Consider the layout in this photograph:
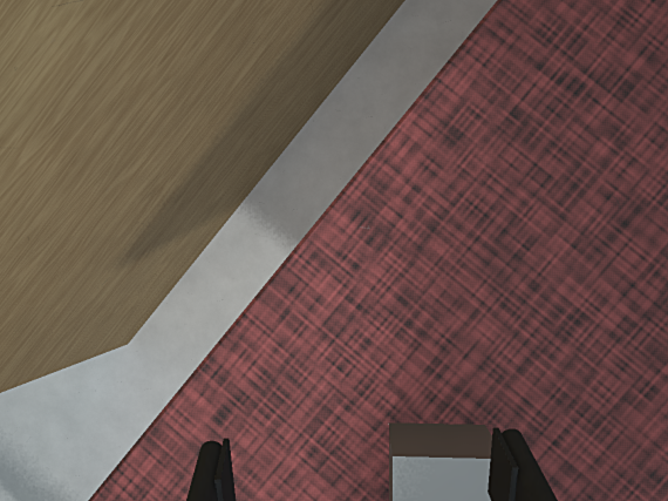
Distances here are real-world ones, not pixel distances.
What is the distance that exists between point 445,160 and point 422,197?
0.02 m

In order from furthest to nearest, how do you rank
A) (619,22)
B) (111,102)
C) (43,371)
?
(43,371)
(111,102)
(619,22)

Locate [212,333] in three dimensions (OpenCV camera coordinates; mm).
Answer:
(-195, 134, 911)

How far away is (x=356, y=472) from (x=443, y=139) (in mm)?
158

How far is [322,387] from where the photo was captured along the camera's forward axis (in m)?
0.26

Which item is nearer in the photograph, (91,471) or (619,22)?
(619,22)

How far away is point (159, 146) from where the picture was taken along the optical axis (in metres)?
0.51

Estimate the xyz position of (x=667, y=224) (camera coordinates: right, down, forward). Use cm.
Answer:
(14.6, -1.1, 25.4)

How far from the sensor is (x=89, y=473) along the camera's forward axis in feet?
3.03

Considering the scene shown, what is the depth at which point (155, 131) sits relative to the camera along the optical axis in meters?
0.49

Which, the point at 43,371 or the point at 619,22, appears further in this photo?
the point at 43,371

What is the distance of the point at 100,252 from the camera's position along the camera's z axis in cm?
56.6

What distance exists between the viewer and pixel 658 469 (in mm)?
254

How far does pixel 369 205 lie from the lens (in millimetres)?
262

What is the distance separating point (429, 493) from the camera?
0.22 meters

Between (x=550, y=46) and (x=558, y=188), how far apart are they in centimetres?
6.3

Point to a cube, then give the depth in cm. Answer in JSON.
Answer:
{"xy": [441, 480], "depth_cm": 21.7}

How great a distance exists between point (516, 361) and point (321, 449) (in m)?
0.10
